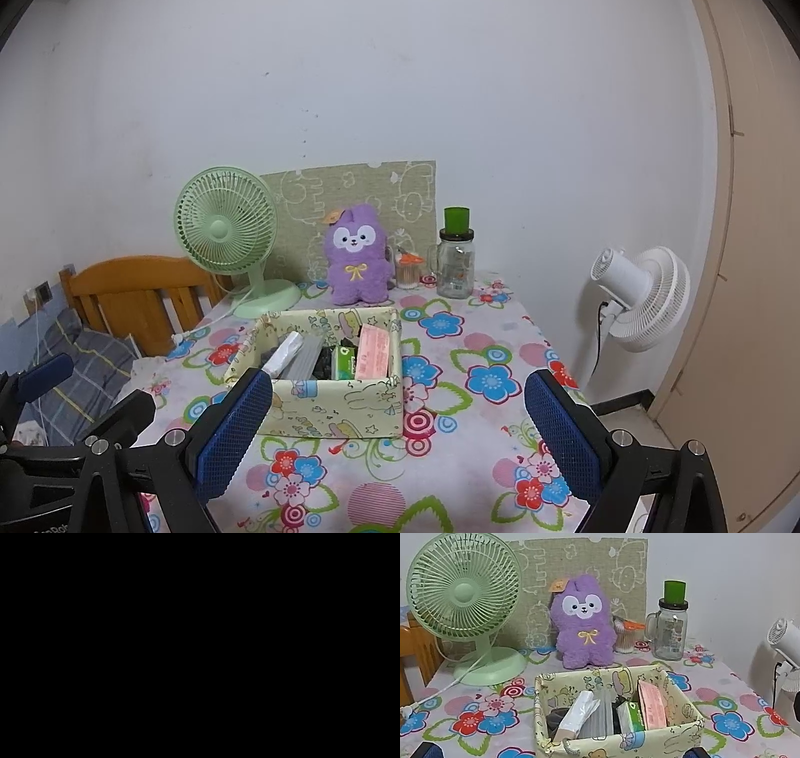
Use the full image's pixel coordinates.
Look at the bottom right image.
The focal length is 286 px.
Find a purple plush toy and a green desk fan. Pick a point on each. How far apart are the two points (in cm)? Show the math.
Purple plush toy: pixel (584, 622), depth ~ 63.4 cm
Green desk fan: pixel (469, 603), depth ~ 48.1 cm
Difference in the image plane ~ 21.5 cm
Depth difference = 63.4 - 48.1 = 15.3 cm
Total distance = sqrt(difference in the image plane**2 + depth difference**2) = sqrt(21.5**2 + 15.3**2) = 26.4 cm
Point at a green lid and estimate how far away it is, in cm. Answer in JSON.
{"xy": [674, 591], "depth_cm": 60.4}
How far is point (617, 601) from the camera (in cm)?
73.9
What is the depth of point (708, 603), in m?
0.76
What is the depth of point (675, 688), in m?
0.37
